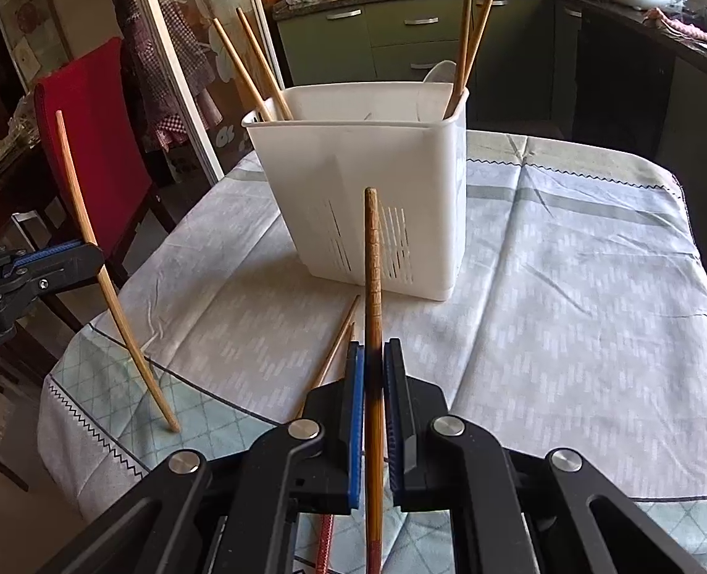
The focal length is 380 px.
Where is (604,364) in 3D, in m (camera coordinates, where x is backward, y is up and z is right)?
(-0.229, -0.059, 0.181)

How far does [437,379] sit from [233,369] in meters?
0.16

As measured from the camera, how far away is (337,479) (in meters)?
0.07

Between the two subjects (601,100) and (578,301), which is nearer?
(578,301)

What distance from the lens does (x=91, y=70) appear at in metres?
0.74

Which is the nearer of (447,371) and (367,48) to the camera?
(447,371)

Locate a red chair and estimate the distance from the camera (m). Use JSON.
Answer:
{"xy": [80, 116], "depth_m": 0.749}

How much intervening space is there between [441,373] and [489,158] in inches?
11.12

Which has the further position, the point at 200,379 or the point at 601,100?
the point at 601,100

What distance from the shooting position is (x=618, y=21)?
74.9 cm

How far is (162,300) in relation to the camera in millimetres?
367

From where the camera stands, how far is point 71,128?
723 millimetres

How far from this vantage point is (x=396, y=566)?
0.587ft

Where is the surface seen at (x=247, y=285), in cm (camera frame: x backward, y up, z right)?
(-35.5, 0.1, -10.1)

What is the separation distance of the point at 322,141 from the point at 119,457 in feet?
0.96

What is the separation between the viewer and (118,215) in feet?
3.37

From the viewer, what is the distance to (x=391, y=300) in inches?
12.15

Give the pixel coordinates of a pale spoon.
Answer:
(441, 79)

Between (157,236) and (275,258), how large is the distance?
1.63m
